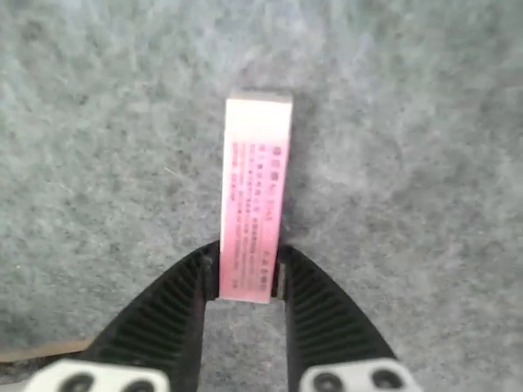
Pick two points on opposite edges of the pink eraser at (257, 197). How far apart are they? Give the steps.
Actual size: about 1.7 cm
Opposite edges: (222, 195), (282, 199)
Apparent size = sqrt((282 - 222)^2 + (199 - 195)^2) = 60 px
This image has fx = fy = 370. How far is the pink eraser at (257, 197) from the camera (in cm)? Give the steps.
Distance = focal length * actual size / apparent size = 370 * 1.7 / 60 = 10.5 cm
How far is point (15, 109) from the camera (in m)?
0.105
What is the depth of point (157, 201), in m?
0.117
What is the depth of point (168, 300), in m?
0.100
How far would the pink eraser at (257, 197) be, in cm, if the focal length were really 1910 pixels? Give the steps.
Distance = focal length * actual size / apparent size = 1910 * 1.7 / 60 = 54.1 cm
